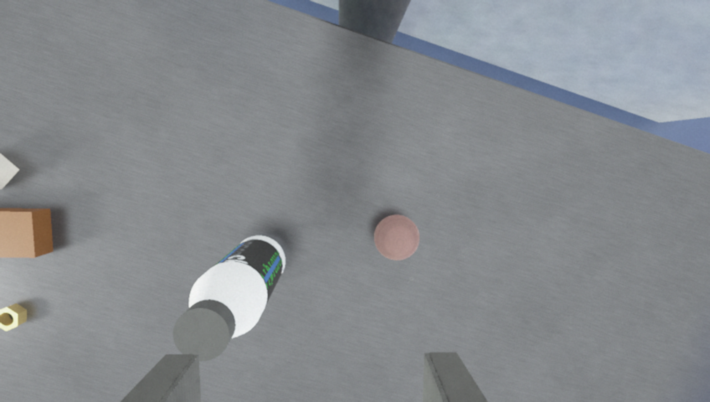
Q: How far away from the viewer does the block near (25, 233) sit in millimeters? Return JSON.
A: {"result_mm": 317}
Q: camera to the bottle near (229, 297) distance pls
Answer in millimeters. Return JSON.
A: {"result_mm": 223}
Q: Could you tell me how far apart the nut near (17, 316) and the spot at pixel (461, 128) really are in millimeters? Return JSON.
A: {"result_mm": 434}
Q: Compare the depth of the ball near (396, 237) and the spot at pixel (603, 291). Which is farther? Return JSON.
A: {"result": "spot at pixel (603, 291)"}
